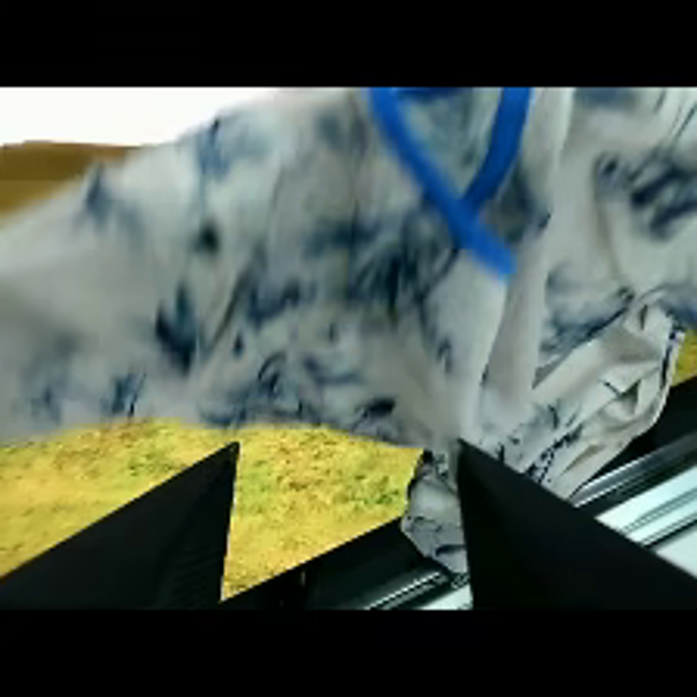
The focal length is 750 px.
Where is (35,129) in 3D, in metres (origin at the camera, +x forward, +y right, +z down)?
(0.634, -0.245, -0.197)

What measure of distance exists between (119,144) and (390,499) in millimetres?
375

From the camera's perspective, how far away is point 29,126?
24.98 inches

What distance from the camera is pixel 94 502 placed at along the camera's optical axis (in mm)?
565

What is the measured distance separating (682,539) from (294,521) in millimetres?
303

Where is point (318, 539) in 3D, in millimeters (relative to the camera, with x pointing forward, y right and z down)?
(570, -5, 137)

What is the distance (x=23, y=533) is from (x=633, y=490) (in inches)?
18.41

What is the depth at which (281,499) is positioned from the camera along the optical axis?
1.899 ft

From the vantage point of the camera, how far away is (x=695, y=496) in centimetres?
58.5

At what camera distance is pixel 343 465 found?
0.579 meters

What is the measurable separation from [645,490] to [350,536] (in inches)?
9.26

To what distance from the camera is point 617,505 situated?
58.2 cm

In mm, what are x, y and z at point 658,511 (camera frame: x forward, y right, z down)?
(584, 260, 118)

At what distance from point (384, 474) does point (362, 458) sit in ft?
0.068

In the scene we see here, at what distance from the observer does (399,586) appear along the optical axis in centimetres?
56.0

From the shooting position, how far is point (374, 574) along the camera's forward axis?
22.20 inches

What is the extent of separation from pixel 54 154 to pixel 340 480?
365 mm

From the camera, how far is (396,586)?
56.0 cm
